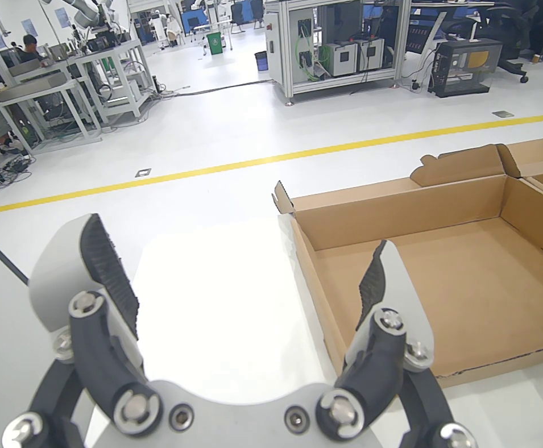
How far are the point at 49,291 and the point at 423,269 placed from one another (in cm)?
39.5

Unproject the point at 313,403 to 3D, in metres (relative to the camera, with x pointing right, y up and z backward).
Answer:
(0.010, -0.041, -0.062)

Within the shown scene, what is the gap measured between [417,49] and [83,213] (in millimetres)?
3439

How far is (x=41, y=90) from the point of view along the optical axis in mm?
2687

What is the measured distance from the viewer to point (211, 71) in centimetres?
453.5

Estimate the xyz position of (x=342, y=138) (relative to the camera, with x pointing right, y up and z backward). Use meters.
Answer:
(0.555, 0.676, -2.233)

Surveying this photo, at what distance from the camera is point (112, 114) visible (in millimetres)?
3155

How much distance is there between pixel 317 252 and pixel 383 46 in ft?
10.450

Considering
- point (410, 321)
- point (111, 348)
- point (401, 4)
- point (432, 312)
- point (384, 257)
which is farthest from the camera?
point (401, 4)

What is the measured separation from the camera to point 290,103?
9.571 ft

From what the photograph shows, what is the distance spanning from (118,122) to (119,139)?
24.25 inches

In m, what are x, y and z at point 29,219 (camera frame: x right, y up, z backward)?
(-1.876, 0.041, -1.861)

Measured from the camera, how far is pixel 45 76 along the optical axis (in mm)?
2859

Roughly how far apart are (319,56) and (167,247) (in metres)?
3.160

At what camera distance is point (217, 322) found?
33.5cm

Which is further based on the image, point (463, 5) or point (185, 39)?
point (185, 39)

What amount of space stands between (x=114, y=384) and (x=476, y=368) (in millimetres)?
313

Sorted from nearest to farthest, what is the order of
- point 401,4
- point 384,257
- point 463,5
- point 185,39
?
point 384,257
point 463,5
point 401,4
point 185,39

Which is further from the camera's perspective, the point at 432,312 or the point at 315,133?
the point at 315,133

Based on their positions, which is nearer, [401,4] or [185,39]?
[401,4]

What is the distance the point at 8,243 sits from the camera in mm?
1655

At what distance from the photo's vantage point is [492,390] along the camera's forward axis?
0.838ft

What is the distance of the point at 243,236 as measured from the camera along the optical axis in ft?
1.479
